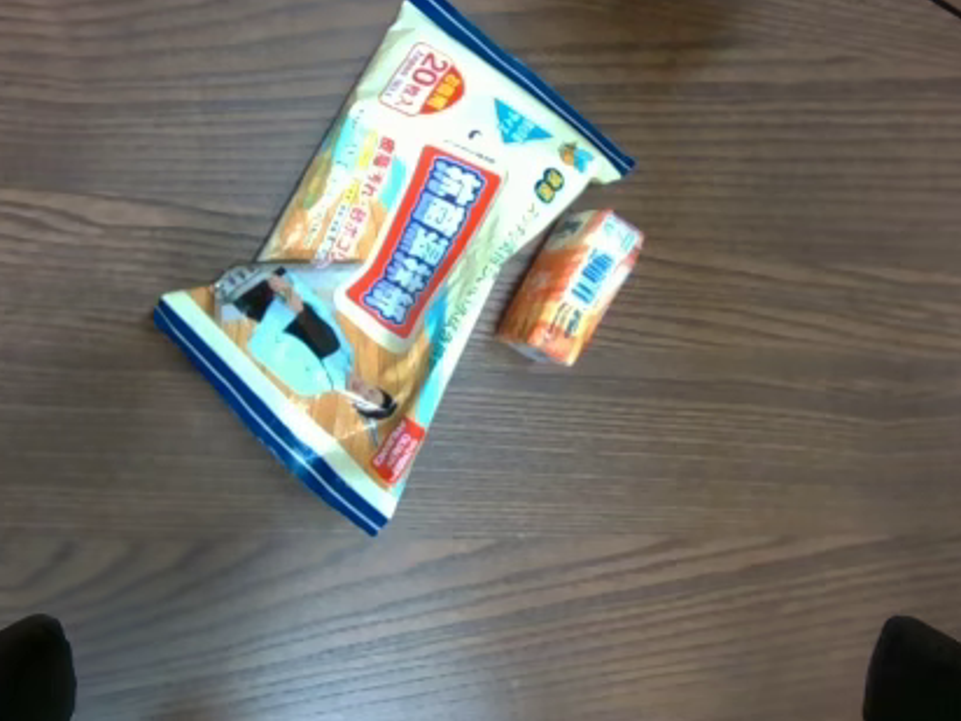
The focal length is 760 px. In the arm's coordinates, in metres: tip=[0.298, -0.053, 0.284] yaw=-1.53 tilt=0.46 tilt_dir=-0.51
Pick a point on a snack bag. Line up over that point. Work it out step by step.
Snack bag: at (325, 332)
Where the gripper would land: (312, 434)
Error right in the image ≈ 0.007 m
Error up in the image ≈ 0.045 m
Image right, in the arm's axes = (cos(yaw), sin(yaw)) = (cos(-1.53), sin(-1.53)) = (0.041, -0.999)
Image up, in the arm's axes = (-sin(yaw), cos(yaw)) = (0.999, 0.041)
Move = error right × image right + error up × image up = 0.007 × (0.041, -0.999) + 0.045 × (0.999, 0.041) = (0.045, -0.005) m
Goal = tip + move = (0.298, -0.053) + (0.045, -0.005) = (0.343, -0.058) m
Length of the move = √(0.045² + (-0.005)²) = 0.045 m
Lined up already (within 0.02 m)? 0.045 ≥ 0.02, so no
